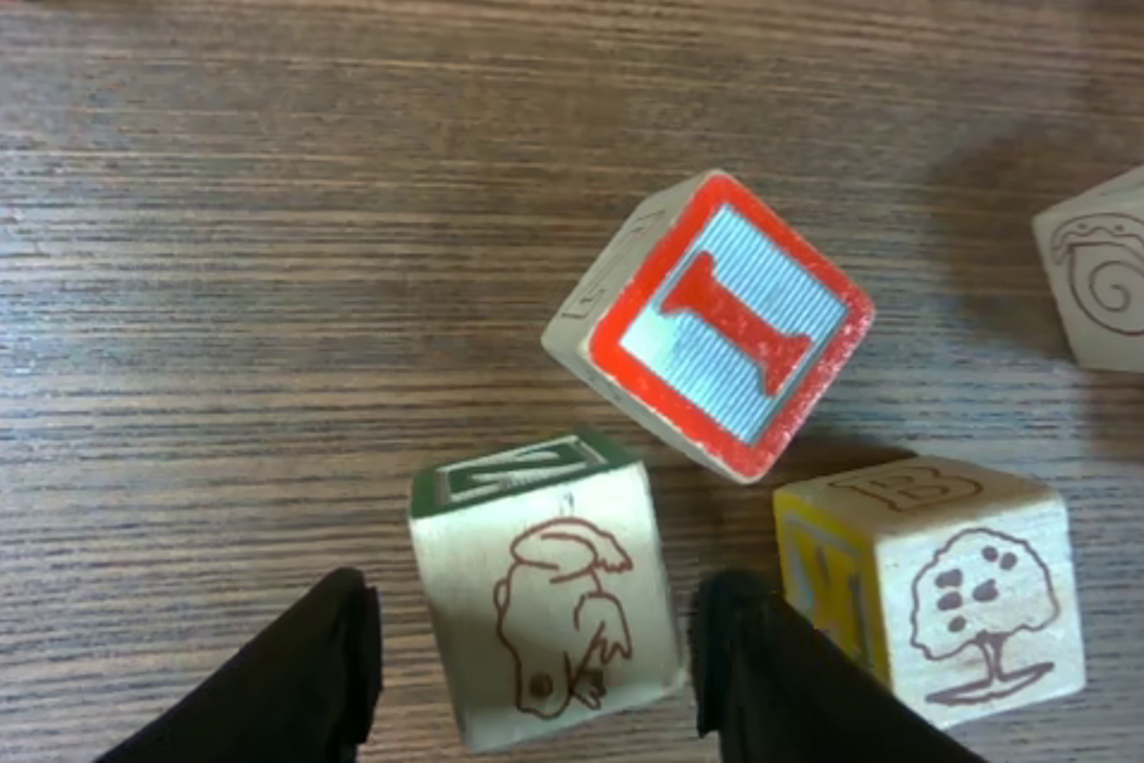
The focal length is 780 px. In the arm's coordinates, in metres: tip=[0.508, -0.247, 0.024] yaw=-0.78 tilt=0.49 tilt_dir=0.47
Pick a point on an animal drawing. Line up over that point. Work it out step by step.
Animal drawing: at (542, 584)
Spot straight below the gripper: (541, 609)
Gap right in the image ≈ -0.001 m
Gap up in the image ≈ 0.004 m
Image right, in the arm's axes = (cos(yaw), sin(yaw)) = (cos(-0.78), sin(-0.78)) = (0.711, -0.703)
Image up, in the arm's axes = (-sin(yaw), cos(yaw)) = (0.703, 0.711)
Move = gap right × image right + gap up × image up = -0.001 × (0.711, -0.703) + 0.004 × (0.703, 0.711) = (0.002, 0.004) m
New position = tip + move = (0.508, -0.247) + (0.002, 0.004) = (0.510, -0.243) m
Distance to move = √(0.002² + 0.004²) = 0.004 m
Already lined up (within 0.02 m)? 0.004 < 0.02, so yes
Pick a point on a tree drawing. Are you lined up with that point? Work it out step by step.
Tree drawing: at (946, 584)
Spot straight below the gripper: (541, 609)
Gap right in the image ≈ 0.055 m
Gap up in the image ≈ 0.001 m
Image right, in the arm's axes = (cos(yaw), sin(yaw)) = (cos(-0.78), sin(-0.78)) = (0.711, -0.703)
Image up, in the arm's axes = (-sin(yaw), cos(yaw)) = (0.703, 0.711)
Move = gap right × image right + gap up × image up = 0.055 × (0.711, -0.703) + 0.001 × (0.703, 0.711) = (0.040, -0.038) m
New position = tip + move = (0.508, -0.247) + (0.040, -0.038) = (0.548, -0.285) m
Distance to move = √(0.040² + (-0.038)²) = 0.055 m
Lined up (within 0.02 m)? 0.055 ≥ 0.02, so no
